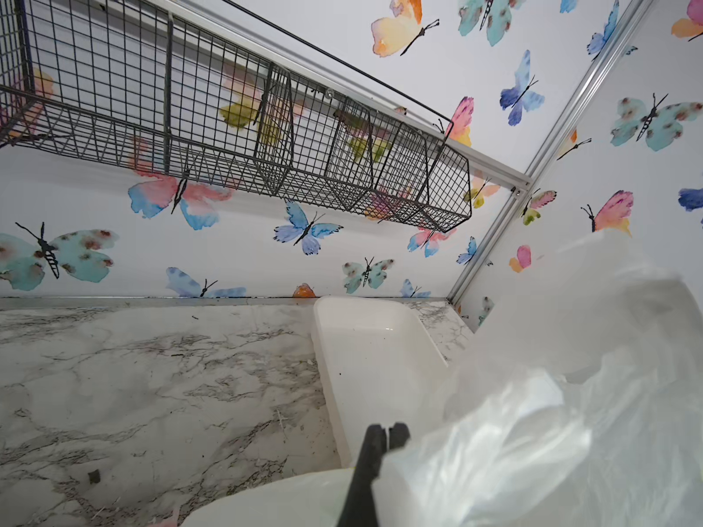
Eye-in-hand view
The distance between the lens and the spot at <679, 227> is 54cm.
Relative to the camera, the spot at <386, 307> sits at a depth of 66cm.
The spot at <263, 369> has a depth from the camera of 50cm.
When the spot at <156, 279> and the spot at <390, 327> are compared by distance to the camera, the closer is the spot at <156, 279>.
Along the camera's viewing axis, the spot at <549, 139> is 72cm out.
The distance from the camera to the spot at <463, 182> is 68cm.
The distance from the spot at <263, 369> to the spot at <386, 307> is 28cm.
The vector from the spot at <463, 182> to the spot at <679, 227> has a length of 43cm.
